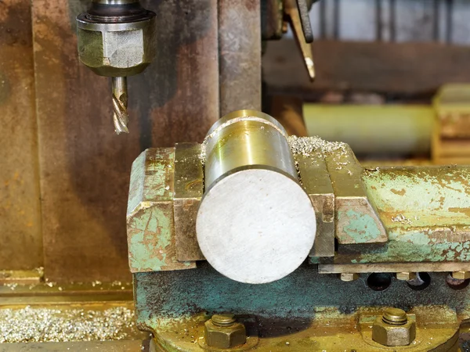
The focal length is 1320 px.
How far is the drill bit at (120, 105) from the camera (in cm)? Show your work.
Endpoints: (118, 76), (121, 133)
Actual size ≈ 4.4 cm
Size in pixels = √((121 − 118)² + (133 − 76)²) = 57 px
Distance = focal length × actual size ÷ size in pixels = 1320 × 4.4 ÷ 57 = 101.9 cm
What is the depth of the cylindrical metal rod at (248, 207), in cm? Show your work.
Endpoints: (253, 110), (253, 283)
Actual size ≈ 11.4 cm
Size in pixels = 283 − 110 = 173 px
Distance = focal length × actual size ÷ size in pixels = 1320 × 11.4 ÷ 173 = 87.0 cm
